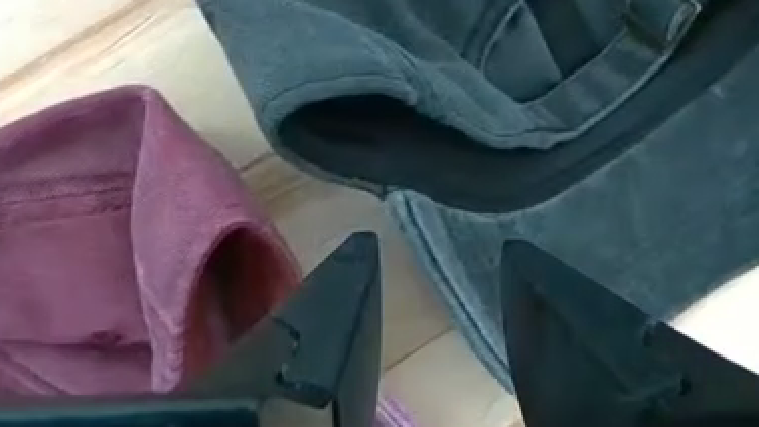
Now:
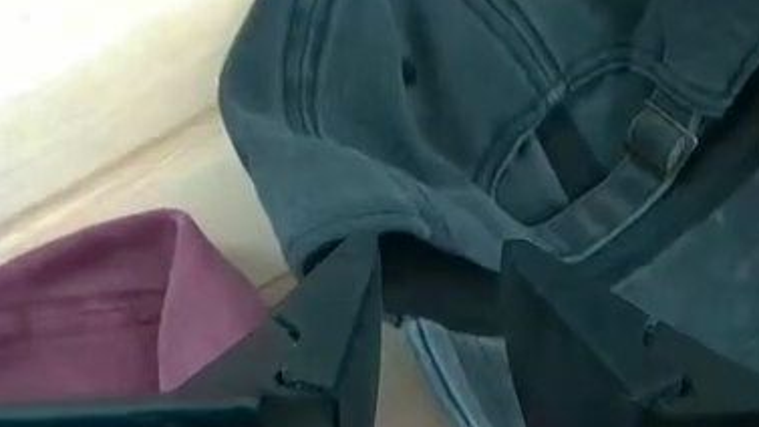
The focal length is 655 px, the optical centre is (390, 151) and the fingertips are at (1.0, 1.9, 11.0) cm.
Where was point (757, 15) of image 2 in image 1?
out of view
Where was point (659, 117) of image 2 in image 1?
out of view
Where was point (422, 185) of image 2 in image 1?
[409, 56]
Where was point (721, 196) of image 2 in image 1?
[722, 68]
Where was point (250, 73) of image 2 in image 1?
out of view
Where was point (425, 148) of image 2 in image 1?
[412, 19]
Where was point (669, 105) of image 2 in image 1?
out of view
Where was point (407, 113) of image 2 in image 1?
out of view
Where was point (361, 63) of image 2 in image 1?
out of view
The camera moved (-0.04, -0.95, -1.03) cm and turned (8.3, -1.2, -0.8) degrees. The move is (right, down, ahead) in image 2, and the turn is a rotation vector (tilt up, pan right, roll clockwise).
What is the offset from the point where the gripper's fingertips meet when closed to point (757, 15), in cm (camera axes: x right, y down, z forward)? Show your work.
In image 1: out of view, so can't triangulate
Depth by eye: about 17.3 cm
Right of the camera = (x - centre x) * depth / focal length = (757 - 390) * 17.3 / 655 = 9.7 cm
Down from the camera = (y - centre y) * depth / focal length = (15 - 151) * 17.3 / 655 = -3.6 cm
Offset = (right, down, depth) - fingertips = (9.7, -3.6, 17.3) - (1.0, 1.9, 11.0) = (8.7, -5.5, 6.3) cm
Is that point where the fingertips would close? no
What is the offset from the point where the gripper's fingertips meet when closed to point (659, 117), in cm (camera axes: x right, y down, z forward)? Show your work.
In image 1: out of view, so can't triangulate
Depth by eye: about 19.9 cm
Right of the camera = (x - centre x) * depth / focal length = (659 - 390) * 19.9 / 655 = 8.2 cm
Down from the camera = (y - centre y) * depth / focal length = (117 - 151) * 19.9 / 655 = -1.0 cm
Offset = (right, down, depth) - fingertips = (8.2, -1.0, 19.9) - (1.0, 1.9, 11.0) = (7.2, -2.9, 8.9) cm
Is that point where the fingertips would close? no
